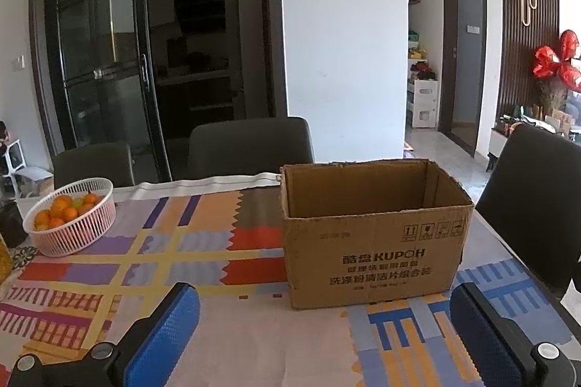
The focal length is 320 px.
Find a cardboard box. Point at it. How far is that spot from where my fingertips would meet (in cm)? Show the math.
Where the fingertips would meet: at (323, 279), depth: about 13.1 cm
Cardboard box: at (375, 231), depth: about 34.8 cm
Ahead = object depth - fingertip depth = 34.8 - 13.1 = 21.7 cm
Right of the fingertips: about 5.7 cm
Down from the fingertips: about 0.4 cm
Distance = sqrt(ahead^2 + right^2 + down^2) = sqrt(21.7^2 + 5.7^2 + 0.4^2) = 22.4 cm
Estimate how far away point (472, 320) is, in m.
0.092
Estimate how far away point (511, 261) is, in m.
0.466
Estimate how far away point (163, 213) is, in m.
0.641
